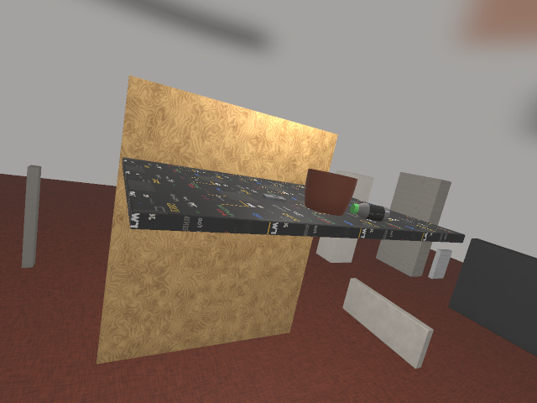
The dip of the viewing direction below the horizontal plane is 10°.
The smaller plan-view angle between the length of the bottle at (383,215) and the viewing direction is 84°.
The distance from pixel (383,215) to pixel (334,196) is 176mm.
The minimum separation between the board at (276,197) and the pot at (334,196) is 56mm.
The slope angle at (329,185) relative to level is 87°.
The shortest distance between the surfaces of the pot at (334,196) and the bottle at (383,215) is 13mm.
